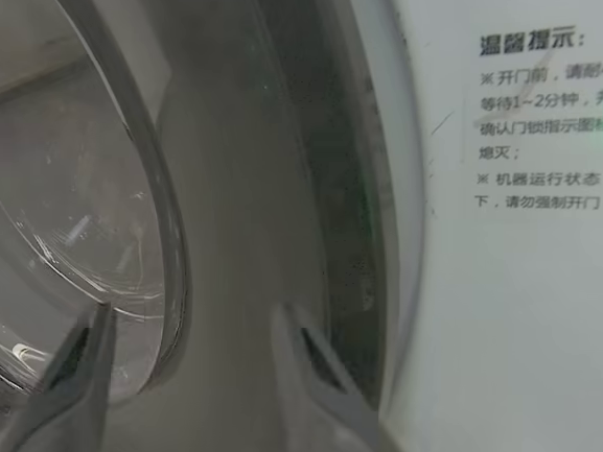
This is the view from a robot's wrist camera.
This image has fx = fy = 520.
**What's the camera depth reading for the spot at (562, 319)?**
17.0 centimeters.

**Looking at this photo, is the spot at (533, 325) or the spot at (536, 40) farther from where the picture was taken?**
The spot at (533, 325).

**The spot at (450, 405) vs the spot at (552, 219), which is nearer the lens?**
The spot at (552, 219).

**So how far away from us is the spot at (509, 150) in this picture?**
15.7 centimeters.

**Is distance camera to the spot at (419, 444) smaller than 50 centimeters? (yes/no)**
Yes.

